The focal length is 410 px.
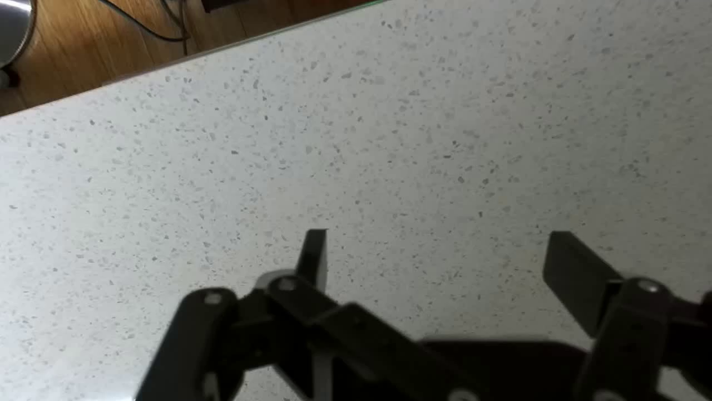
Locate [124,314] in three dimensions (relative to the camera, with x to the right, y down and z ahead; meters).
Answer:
(-0.176, 0.085, 0.306)

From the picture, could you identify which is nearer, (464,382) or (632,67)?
(464,382)

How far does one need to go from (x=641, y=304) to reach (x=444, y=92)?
0.169 meters

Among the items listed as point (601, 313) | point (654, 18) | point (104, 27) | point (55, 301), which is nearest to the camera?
point (601, 313)

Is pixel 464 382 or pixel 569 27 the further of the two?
pixel 569 27

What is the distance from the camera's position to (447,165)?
0.260 metres

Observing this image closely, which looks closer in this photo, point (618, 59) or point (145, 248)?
point (618, 59)

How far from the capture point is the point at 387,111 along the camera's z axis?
0.251 metres

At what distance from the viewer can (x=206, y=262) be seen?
0.289 m

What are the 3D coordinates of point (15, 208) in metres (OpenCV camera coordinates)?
(-0.237, 0.004, 0.281)

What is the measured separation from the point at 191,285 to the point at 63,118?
13.6cm

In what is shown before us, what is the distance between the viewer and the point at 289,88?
9.80 inches

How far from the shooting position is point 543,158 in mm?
256

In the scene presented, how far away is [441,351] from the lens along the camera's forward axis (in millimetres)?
88

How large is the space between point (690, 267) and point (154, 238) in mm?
367

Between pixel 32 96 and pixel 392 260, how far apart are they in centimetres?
120.9

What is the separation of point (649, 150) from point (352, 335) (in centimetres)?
25.2

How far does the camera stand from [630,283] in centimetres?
11.9

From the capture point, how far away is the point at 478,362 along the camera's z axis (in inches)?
3.46

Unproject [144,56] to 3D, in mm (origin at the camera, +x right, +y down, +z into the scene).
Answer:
(-537, -364, 1022)

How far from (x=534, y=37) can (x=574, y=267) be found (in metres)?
0.152

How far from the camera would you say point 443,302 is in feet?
0.946

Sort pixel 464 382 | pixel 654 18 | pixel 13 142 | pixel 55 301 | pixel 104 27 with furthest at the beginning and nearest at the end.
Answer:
pixel 104 27 > pixel 55 301 > pixel 13 142 > pixel 654 18 > pixel 464 382
